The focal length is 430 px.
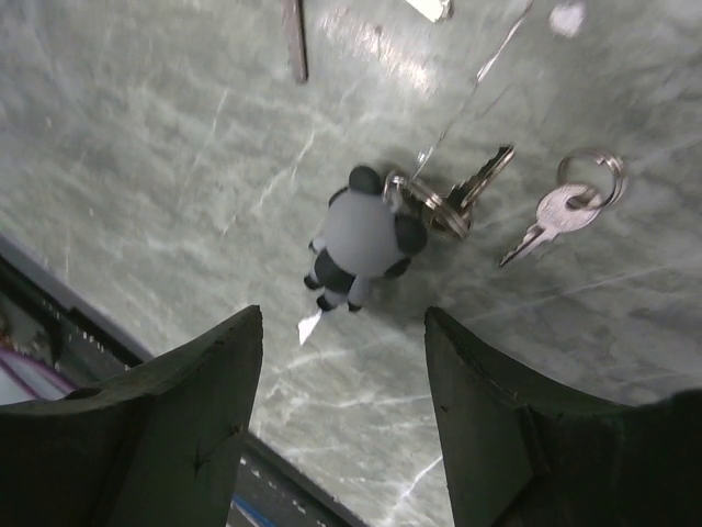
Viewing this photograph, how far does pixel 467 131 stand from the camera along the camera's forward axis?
0.370ft

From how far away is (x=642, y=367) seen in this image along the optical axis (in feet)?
0.411

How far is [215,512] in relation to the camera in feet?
0.327

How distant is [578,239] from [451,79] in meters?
0.054

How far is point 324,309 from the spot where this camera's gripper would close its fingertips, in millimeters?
9

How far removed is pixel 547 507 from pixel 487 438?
18 mm

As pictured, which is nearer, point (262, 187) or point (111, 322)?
point (262, 187)

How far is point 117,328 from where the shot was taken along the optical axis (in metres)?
0.277

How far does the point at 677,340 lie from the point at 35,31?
0.244 metres

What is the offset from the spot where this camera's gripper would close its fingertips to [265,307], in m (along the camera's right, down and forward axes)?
(-0.036, 0.002, 0.041)

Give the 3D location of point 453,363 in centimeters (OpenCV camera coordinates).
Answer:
(2.3, 2.5, 10.4)

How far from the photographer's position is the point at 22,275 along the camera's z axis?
30.2cm

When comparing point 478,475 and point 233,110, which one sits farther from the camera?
point 233,110

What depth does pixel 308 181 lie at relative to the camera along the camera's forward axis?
0.474ft

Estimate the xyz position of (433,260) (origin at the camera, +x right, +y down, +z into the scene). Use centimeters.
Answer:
(2.4, 0.0, 13.9)

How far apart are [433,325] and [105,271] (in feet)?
0.650

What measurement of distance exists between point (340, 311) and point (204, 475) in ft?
0.284

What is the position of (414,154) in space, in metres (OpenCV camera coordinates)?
(0.016, -0.030, 0.123)

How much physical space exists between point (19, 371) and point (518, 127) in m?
0.486

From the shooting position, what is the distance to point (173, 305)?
22.6 cm

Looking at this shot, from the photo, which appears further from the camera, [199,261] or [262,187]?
[199,261]

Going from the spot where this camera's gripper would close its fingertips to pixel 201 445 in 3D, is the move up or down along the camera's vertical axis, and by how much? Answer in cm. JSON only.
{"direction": "down", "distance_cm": 2.0}

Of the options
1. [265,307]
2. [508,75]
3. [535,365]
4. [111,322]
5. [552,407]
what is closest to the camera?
[552,407]

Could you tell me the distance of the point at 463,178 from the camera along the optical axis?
120mm

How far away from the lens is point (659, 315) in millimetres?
115

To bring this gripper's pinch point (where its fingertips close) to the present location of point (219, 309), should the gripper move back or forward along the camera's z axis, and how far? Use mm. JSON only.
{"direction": "forward", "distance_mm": 59}

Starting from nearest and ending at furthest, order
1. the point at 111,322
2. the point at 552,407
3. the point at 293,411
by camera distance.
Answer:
the point at 552,407, the point at 293,411, the point at 111,322
